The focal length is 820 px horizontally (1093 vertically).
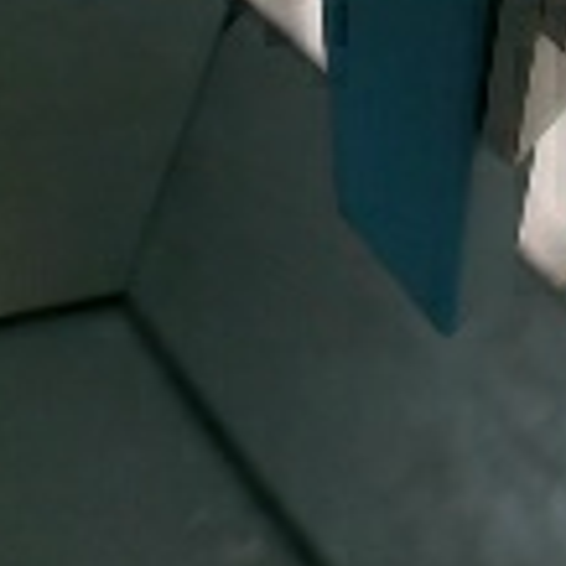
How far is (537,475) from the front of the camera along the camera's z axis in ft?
1.596

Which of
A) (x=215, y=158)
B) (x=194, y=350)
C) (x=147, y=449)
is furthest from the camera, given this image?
(x=215, y=158)

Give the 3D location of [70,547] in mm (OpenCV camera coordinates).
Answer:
(-108, 101, 444)

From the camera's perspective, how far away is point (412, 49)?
0.135 metres

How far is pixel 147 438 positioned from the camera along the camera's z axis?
52.3cm

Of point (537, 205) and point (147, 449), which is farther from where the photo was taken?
point (537, 205)

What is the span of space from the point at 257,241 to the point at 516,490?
0.223 m

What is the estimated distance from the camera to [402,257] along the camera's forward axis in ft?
0.578

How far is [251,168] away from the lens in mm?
619

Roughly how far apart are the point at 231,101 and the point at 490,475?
11.86 inches

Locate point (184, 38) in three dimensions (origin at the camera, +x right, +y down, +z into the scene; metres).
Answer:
(-0.078, -0.147, 0.650)

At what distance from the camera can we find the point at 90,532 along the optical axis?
45.6 centimetres

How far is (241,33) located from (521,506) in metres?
0.367

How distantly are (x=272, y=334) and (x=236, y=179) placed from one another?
0.106m

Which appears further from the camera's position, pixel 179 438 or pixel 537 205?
pixel 537 205

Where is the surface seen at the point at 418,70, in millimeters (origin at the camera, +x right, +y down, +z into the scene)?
(23, -27, 137)

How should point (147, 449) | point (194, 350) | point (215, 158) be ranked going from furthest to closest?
1. point (215, 158)
2. point (194, 350)
3. point (147, 449)

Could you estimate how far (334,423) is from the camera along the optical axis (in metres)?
0.527

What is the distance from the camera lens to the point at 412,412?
518 mm

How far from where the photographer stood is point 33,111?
550 mm

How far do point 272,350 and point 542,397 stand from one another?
17.8cm

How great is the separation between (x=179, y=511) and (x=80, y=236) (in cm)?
16.6
